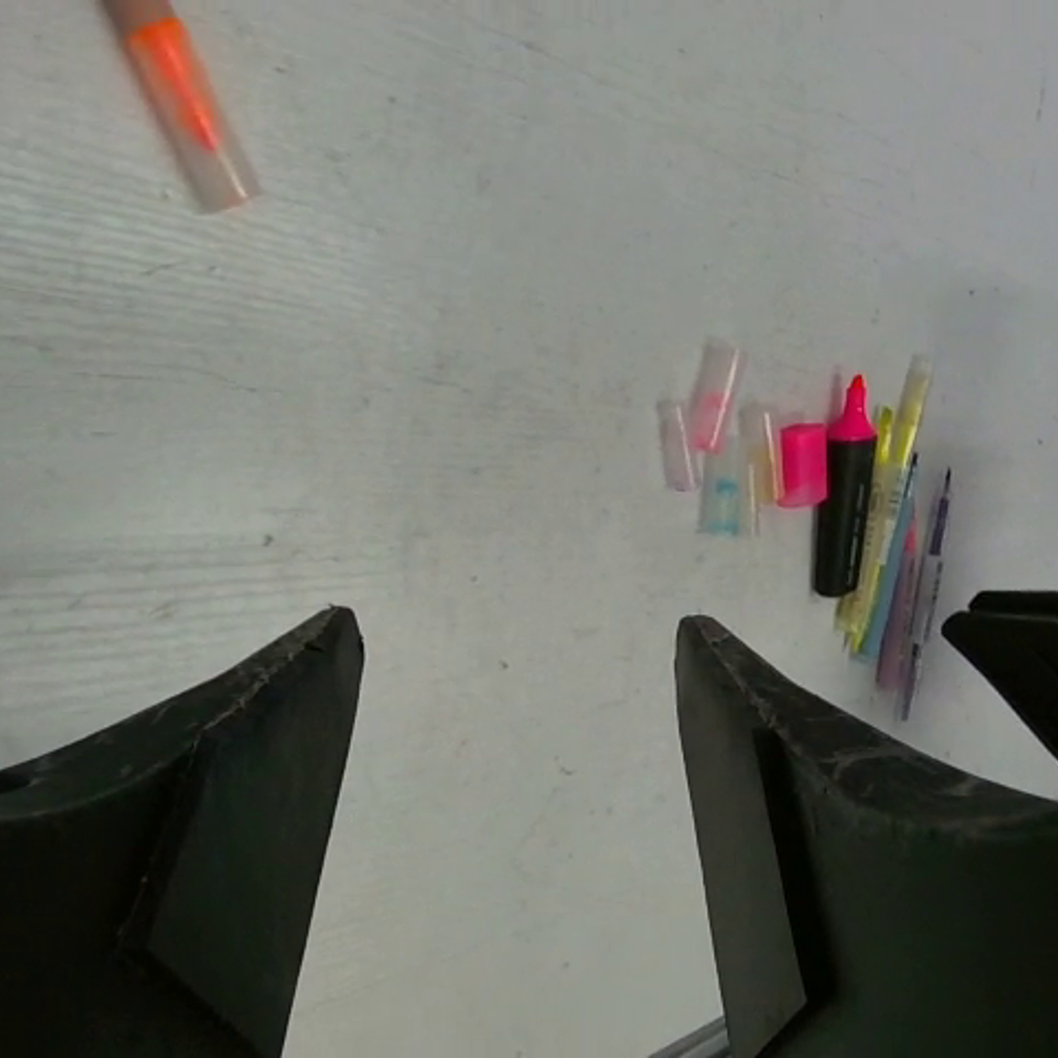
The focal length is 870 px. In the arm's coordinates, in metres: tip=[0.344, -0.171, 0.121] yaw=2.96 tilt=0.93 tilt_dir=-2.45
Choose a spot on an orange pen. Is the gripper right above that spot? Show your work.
Orange pen: at (184, 100)
Spot straight below the gripper: (266, 531)
Gap right in the picture ≈ -0.015 m
Gap up in the picture ≈ 0.103 m
Picture right, in the arm's axes = (cos(yaw), sin(yaw)) = (cos(2.96), sin(2.96)) = (-0.984, 0.181)
Picture up, in the arm's axes = (-sin(yaw), cos(yaw)) = (-0.181, -0.984)
Move = gap right × picture right + gap up × picture up = -0.015 × (-0.984, 0.181) + 0.103 × (-0.181, -0.984) = (-0.004, -0.104) m
Target = tip + move = (0.344, -0.171) + (-0.004, -0.104) = (0.340, -0.275) m
Distance to move = √((-0.004)² + (-0.104)²) = 0.104 m
Lined up (within 0.02 m)? 0.104 ≥ 0.02, so no
